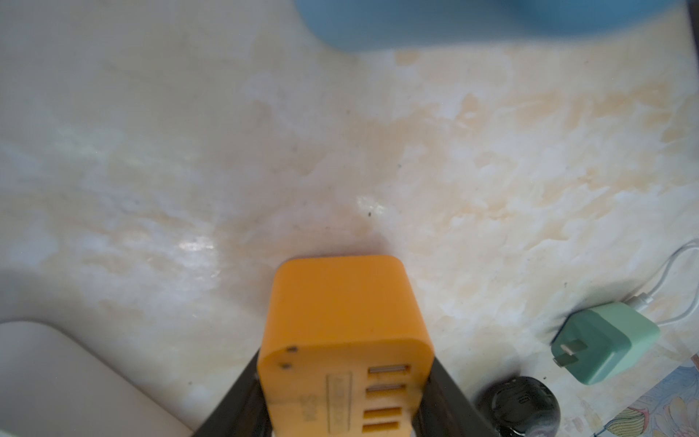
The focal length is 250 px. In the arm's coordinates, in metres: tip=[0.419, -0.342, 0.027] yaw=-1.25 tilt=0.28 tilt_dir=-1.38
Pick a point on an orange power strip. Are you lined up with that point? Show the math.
Orange power strip: pixel (340, 321)
Going straight down, the gripper lands at: (346, 351)
Offset right in the picture ~ -0.005 m
Offset up in the picture ~ 0.034 m
Picture right, in the arm's axes = (cos(yaw), sin(yaw)) = (cos(-1.25), sin(-1.25)) = (0.315, -0.949)
Picture up, in the arm's axes = (-sin(yaw), cos(yaw)) = (0.949, 0.315)
Move = offset right * picture right + offset up * picture up = -0.005 * (0.315, -0.949) + 0.034 * (0.949, 0.315) = (0.031, 0.015) m
New position = tip + move = (0.419, -0.342) + (0.031, 0.015) = (0.450, -0.327) m
Distance to move = sqrt(0.031**2 + 0.015**2) = 0.034 m
Lined up (within 0.02 m)? 0.034 >= 0.02, so no
